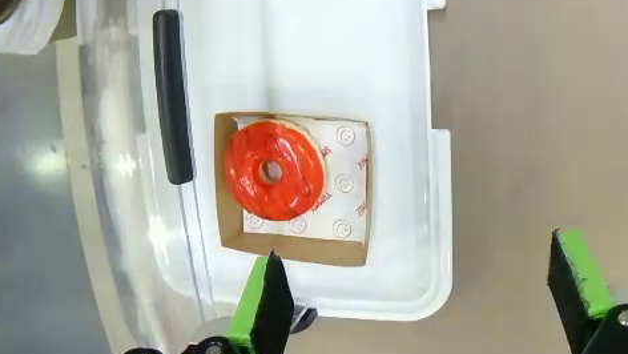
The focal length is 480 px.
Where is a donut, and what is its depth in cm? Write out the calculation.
Position in the image: (273, 161)
Edges: (274, 120), (274, 220)
Size in pixels = 220 - 120 = 100 px
True size ≈ 9.0 cm
Distance = focal length × true size / size in pixels = 480 × 9.0 / 100 = 43.2 cm
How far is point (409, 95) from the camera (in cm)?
40.9
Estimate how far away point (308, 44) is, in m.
0.418
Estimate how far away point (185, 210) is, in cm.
26.5
